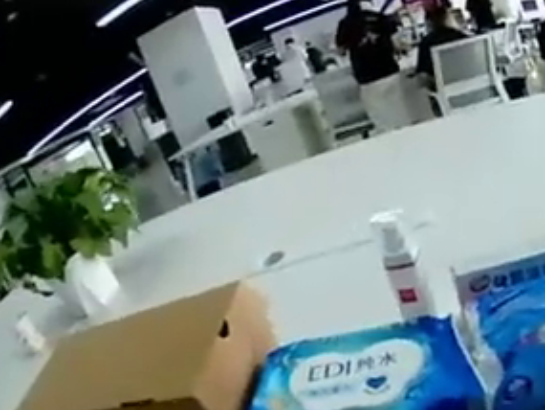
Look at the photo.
dist the blue wipes pack seen at (348, 393) to the box seen at (138, 372)	17.8 centimeters
estimated 3D distance, point (475, 223) to point (538, 181)	14.2 centimeters
closer to camera (point (475, 223) vs the box seen at (138, 372))	The box seen at (138, 372)
point (394, 100) to point (243, 167) straight line	231.1 centimeters
